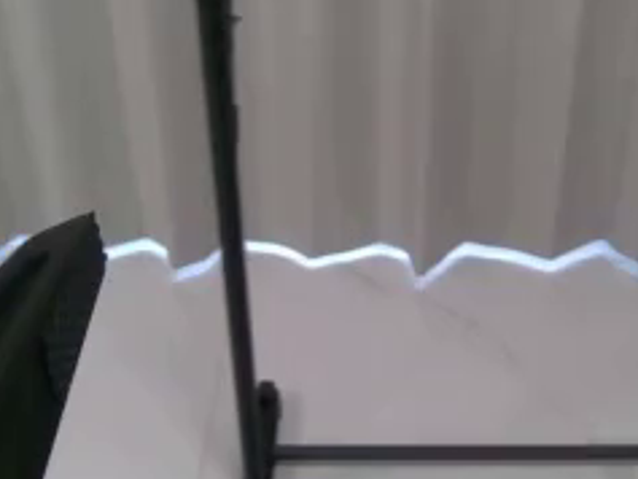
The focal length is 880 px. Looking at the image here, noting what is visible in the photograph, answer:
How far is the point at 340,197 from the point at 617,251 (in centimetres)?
51.5

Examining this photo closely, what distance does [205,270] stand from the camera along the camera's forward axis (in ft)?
4.952

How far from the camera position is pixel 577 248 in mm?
1561

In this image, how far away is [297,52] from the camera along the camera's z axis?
4.587 ft

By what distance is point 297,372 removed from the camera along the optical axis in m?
1.301

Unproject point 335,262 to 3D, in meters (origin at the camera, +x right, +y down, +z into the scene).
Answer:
(0.032, 0.042, 1.543)

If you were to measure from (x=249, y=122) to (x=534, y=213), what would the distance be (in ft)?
1.700

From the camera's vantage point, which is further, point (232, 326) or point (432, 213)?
point (432, 213)

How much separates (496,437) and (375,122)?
0.569m

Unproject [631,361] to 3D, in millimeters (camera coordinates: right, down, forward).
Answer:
(481, 189, 1309)

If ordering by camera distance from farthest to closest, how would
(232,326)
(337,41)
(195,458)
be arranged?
(337,41)
(195,458)
(232,326)

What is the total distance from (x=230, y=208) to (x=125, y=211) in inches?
29.20

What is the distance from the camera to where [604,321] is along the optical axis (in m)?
1.396

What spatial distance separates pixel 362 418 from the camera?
1213mm

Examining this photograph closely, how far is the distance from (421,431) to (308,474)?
0.575ft

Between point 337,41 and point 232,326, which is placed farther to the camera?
point 337,41

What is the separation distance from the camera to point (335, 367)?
1.306m

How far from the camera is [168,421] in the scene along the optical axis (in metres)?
1.207

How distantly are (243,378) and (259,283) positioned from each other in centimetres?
53.8

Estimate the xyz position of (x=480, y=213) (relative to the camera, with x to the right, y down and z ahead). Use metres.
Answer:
(0.292, -0.044, 1.550)

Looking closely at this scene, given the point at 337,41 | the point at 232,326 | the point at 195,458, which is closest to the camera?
the point at 232,326

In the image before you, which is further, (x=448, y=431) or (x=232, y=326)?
(x=448, y=431)

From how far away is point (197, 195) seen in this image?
4.887 ft
